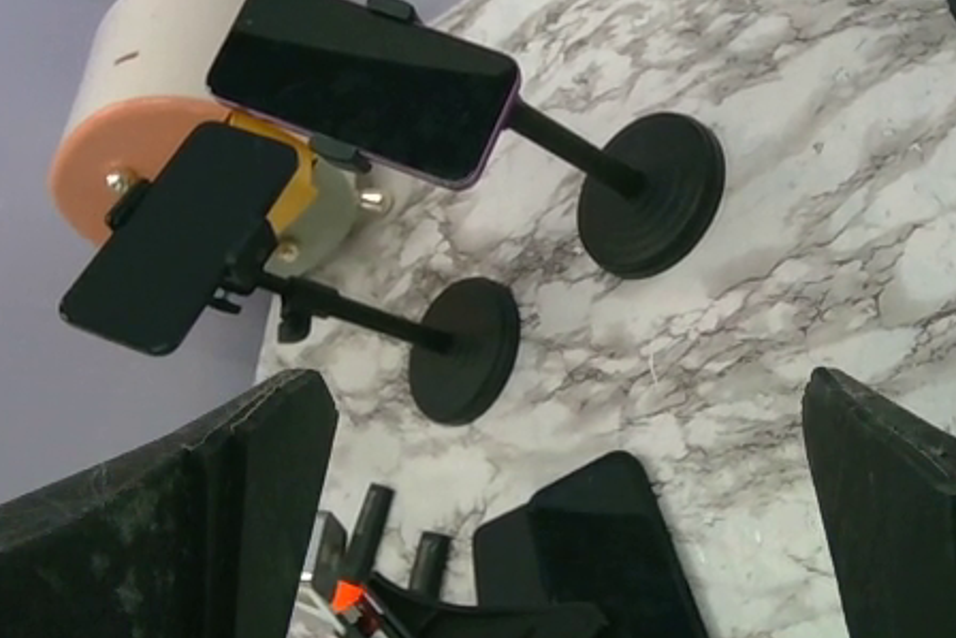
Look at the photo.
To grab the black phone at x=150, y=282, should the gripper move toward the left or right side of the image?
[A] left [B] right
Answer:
[A] left
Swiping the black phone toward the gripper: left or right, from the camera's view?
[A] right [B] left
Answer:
[A] right
